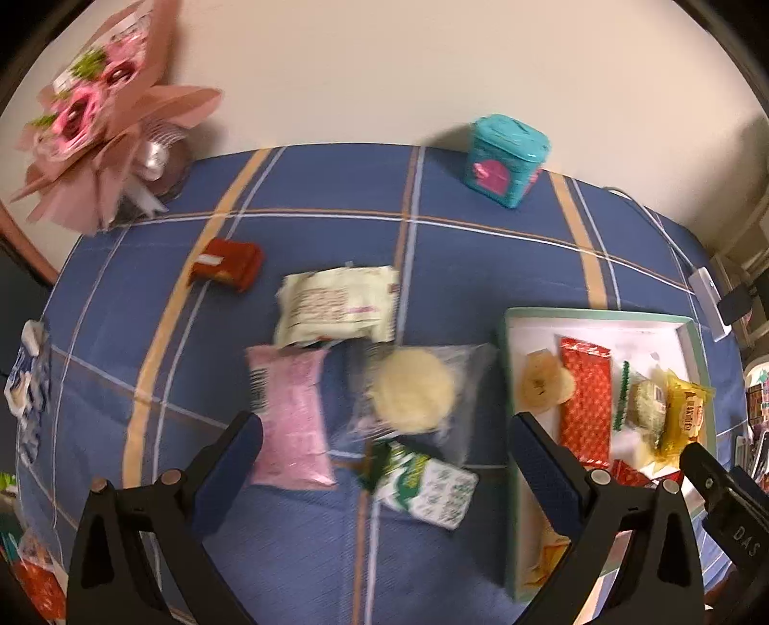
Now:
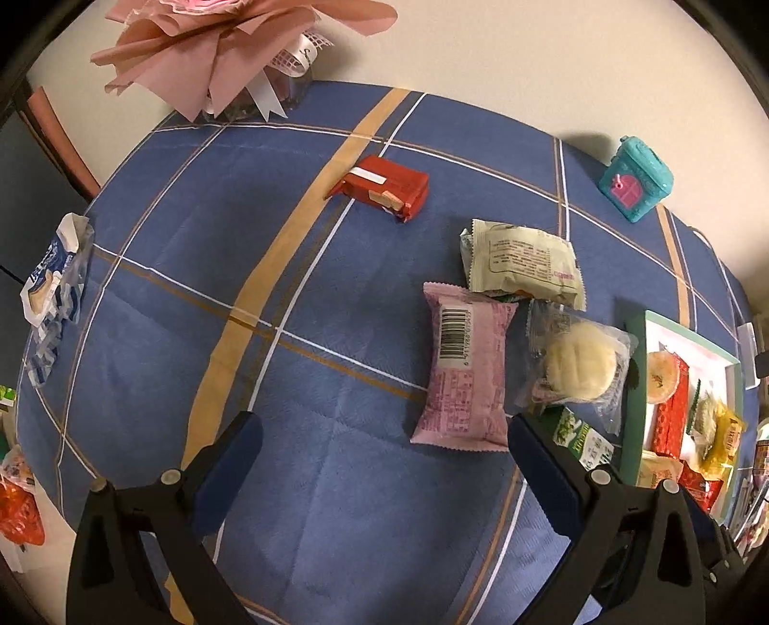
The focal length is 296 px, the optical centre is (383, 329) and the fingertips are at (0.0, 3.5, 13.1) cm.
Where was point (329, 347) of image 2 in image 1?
[196, 413]
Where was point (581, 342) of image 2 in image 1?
[394, 375]
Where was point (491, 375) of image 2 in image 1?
[290, 423]
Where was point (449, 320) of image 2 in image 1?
[255, 380]
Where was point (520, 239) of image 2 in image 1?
[315, 286]
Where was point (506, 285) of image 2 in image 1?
[303, 336]
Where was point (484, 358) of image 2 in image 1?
[282, 409]
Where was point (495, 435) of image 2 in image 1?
[310, 476]
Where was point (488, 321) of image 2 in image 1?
[284, 374]
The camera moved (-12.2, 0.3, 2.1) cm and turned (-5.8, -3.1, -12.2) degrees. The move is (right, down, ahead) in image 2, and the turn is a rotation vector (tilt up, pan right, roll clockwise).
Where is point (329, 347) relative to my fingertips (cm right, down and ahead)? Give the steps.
Match in image 1: (196, 413)
Lens distortion: too large to triangulate
Depth by eye ≈ 19.9 cm
Right of the camera = (x - centre x) * depth / focal length = (329 - 383) * 19.9 / 296 = -3.6 cm
Down from the camera = (y - centre y) * depth / focal length = (347 - 329) * 19.9 / 296 = 1.2 cm
From the fingertips = (right, down, depth) - fingertips = (-3.6, 1.2, 19.9) - (0.0, 3.5, 13.1) = (-3.6, -2.3, 6.8) cm
Would closing now pinch that exact spot? no
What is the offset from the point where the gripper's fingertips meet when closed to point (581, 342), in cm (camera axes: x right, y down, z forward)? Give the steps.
Match in image 1: (394, 375)
Lens distortion: too large to triangulate
Depth by eye ≈ 16.7 cm
Right of the camera ≈ 13.4 cm
Down from the camera ≈ 0.9 cm
From the fingertips = (right, down, depth) - fingertips = (13.4, 0.9, 16.7) - (0.0, 3.5, 13.1) = (13.4, -2.6, 3.6) cm
Would closing now pinch that exact spot? no
